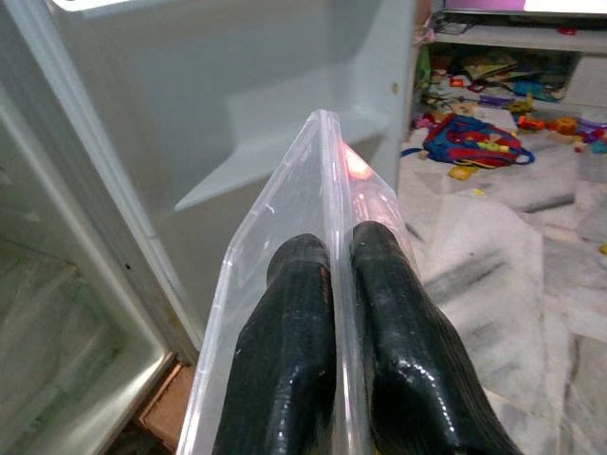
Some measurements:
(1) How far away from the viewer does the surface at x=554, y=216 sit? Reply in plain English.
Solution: The depth is 48.5 inches.
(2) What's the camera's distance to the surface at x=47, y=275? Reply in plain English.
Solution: It's 24.4 inches away.
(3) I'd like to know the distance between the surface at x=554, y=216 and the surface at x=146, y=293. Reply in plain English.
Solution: Looks like 48.6 inches.
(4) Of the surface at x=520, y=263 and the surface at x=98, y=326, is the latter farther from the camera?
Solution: No.
